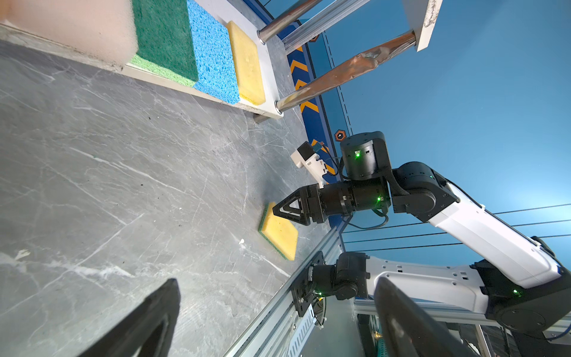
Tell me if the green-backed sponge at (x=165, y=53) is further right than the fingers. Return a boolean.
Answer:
false
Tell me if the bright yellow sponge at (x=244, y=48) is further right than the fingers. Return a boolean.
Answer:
false
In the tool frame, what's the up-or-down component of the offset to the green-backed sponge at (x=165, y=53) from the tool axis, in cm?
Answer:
up by 10.0
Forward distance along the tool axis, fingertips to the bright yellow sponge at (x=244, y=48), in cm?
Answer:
34.6
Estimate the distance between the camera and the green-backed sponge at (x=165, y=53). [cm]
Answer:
21.2
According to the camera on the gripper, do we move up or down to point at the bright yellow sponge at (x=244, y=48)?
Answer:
up
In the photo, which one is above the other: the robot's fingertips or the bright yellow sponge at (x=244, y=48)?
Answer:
the bright yellow sponge at (x=244, y=48)
